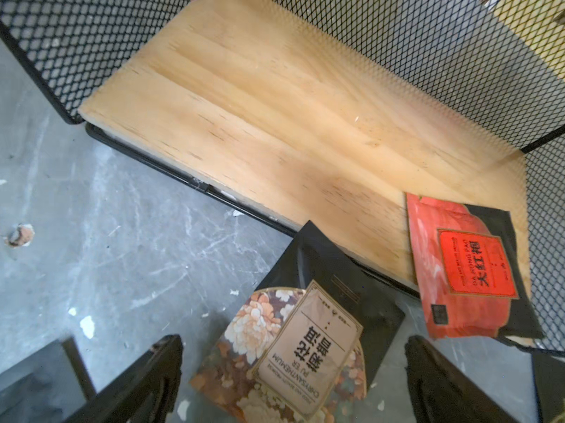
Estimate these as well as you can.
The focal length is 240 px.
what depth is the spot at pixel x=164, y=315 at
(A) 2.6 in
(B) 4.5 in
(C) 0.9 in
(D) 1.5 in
B
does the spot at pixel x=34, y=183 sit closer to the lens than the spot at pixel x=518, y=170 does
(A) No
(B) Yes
B
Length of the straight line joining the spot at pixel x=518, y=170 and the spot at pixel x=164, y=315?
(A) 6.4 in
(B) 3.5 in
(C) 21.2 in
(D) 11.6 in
D
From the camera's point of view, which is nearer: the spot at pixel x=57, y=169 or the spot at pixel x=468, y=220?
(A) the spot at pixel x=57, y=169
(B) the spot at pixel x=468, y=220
A
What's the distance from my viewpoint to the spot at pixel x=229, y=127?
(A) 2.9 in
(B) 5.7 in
B
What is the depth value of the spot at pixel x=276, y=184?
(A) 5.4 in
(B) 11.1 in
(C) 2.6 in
A
